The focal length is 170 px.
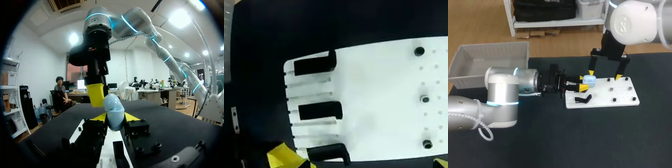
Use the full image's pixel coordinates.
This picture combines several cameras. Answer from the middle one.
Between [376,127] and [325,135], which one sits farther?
[325,135]

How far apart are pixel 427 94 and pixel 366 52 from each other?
3.78 inches

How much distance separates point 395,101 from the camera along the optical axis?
0.200 metres

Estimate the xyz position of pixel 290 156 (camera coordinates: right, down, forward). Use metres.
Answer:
(-0.044, 0.062, 0.136)

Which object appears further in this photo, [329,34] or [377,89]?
[329,34]

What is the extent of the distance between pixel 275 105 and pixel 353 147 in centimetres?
14.7

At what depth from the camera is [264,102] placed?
0.927ft

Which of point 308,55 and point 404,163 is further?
point 308,55

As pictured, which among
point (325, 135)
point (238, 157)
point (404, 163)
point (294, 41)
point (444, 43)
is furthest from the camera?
point (294, 41)

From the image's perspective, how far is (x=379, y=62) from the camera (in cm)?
20.8

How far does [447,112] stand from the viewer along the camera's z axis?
175 millimetres

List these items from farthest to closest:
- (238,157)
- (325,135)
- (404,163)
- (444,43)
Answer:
(325,135) > (404,163) > (444,43) > (238,157)

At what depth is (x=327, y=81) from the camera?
0.233m

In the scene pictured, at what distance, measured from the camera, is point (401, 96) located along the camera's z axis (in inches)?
7.77

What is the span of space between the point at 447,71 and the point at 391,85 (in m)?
0.076

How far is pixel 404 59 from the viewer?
197 mm

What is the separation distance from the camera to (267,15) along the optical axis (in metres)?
0.289

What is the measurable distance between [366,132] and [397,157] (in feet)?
0.182

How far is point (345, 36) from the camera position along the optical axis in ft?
0.756

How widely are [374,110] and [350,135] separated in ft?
0.158

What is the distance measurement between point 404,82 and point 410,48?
45 millimetres

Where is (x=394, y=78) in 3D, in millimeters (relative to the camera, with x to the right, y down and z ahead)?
(73, -8, 201)

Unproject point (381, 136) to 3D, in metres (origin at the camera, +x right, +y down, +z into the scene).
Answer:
(0.059, 0.069, 0.206)
